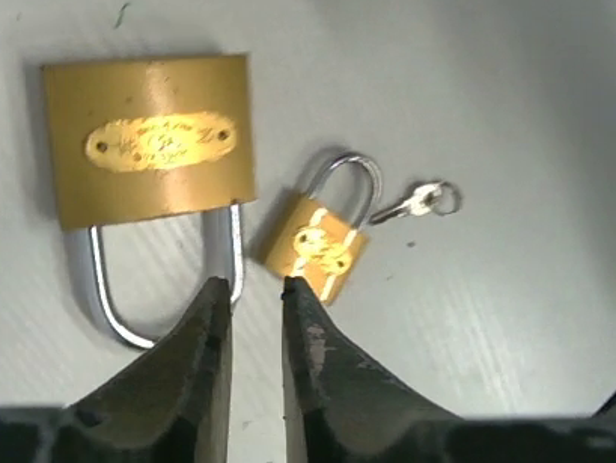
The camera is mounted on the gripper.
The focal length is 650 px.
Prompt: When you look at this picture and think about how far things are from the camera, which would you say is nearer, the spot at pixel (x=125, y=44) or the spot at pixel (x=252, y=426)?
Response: the spot at pixel (x=125, y=44)

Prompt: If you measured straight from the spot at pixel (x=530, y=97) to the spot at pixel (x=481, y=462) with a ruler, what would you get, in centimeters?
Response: 29.8 cm

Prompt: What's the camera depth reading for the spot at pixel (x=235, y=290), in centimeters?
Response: 24.1 cm

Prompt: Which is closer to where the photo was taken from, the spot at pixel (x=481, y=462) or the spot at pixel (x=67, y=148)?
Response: the spot at pixel (x=481, y=462)

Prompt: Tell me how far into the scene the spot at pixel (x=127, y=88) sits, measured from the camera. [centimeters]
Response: 19.2 cm

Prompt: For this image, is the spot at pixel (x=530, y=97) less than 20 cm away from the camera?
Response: no

